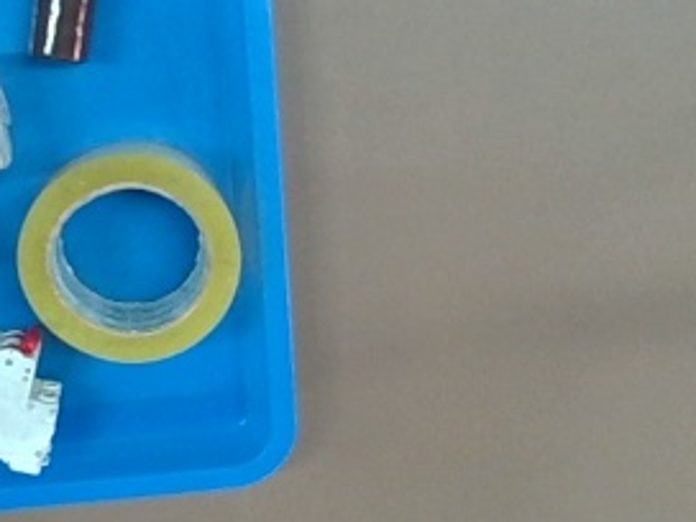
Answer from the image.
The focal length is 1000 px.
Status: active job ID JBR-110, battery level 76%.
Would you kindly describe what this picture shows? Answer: A blue tray on a plain grey-brown surface holds a roll of yellowish tape, with a dark brown shiny cylinder, a white part with a red piece and a clear or whitish item partly in view at the left and top.
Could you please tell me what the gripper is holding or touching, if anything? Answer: No gripper is visible in the photo, and nothing is seen being held.
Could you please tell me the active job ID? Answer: JBR-110
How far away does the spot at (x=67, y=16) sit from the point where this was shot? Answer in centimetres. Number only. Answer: 48
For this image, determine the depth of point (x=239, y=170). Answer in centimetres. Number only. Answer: 53
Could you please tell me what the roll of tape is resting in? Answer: The roll of tape is in the blue tray.
